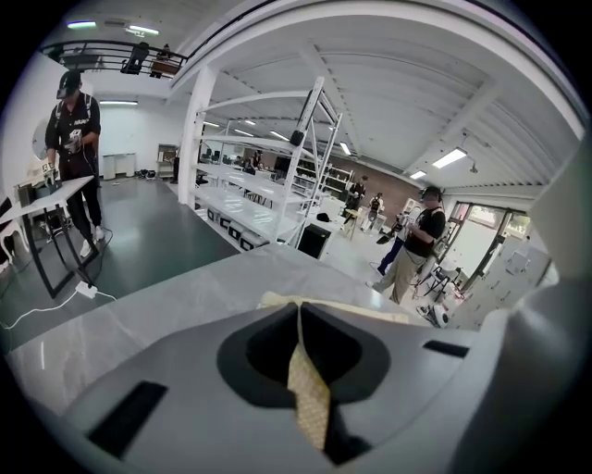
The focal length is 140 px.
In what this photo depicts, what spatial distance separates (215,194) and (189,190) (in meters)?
0.603

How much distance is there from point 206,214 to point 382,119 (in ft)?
12.730

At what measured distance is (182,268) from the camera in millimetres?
1041

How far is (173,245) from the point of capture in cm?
121.8

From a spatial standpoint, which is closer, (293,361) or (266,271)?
(293,361)

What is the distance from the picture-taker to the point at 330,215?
183.5 cm

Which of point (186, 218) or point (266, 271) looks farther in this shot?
point (186, 218)

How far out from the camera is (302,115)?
808 millimetres

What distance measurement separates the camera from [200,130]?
5.279 ft

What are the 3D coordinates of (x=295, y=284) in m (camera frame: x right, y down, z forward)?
(-0.003, 0.122, 0.331)

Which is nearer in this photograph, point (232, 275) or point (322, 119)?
point (232, 275)

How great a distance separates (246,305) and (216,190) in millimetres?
2507

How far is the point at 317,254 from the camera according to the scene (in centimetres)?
211.6

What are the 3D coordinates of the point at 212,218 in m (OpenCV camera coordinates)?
(-1.351, -0.277, 2.029)

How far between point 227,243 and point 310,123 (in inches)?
57.75

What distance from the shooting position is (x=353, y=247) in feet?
10.563

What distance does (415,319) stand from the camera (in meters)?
0.301

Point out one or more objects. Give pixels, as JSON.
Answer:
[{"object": "cloth", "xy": [308, 393]}]
